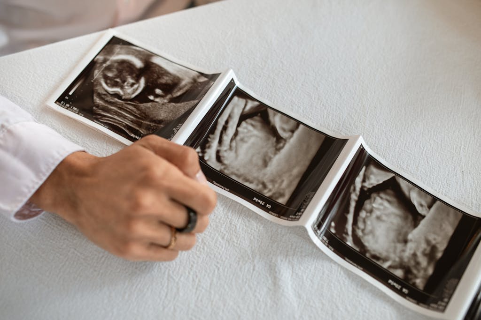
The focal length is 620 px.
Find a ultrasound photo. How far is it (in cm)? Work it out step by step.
Position in the image: (135, 90)
Edges: (66, 90), (205, 92)
Size in the image = √((205 - 66)² + (92 - 90)²) = 139 px
Physical size ≈ 8.8 cm
Depth = focal length × physical size / size in the image = 620 × 8.8 / 139 = 39.3 cm
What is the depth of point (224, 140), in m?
0.38
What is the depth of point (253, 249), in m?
0.35
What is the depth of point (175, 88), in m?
0.40
